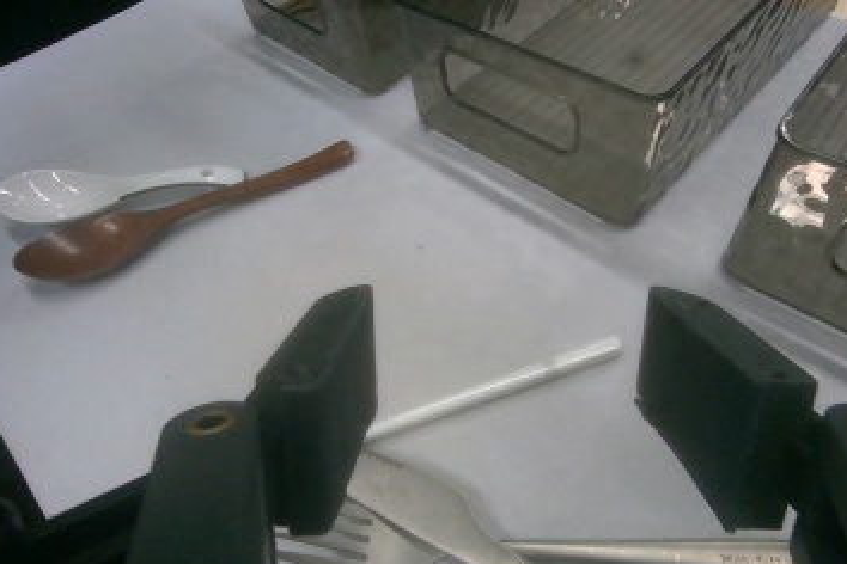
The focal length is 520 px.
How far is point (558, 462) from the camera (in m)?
0.197
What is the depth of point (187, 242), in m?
0.282
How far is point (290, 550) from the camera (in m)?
0.183
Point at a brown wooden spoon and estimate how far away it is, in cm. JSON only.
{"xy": [89, 247], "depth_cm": 26.4}
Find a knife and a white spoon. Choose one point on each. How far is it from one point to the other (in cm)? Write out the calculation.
Knife: at (417, 503), depth ≈ 18.4 cm
White spoon: at (49, 197), depth ≈ 29.2 cm
Gap across the image ≈ 25.2 cm
Depth gap = 29.2 - 18.4 = 10.8 cm
Total distance = √(gap across the image² + depth gap²) = √(25.2² + 10.8²) = 27.4 cm
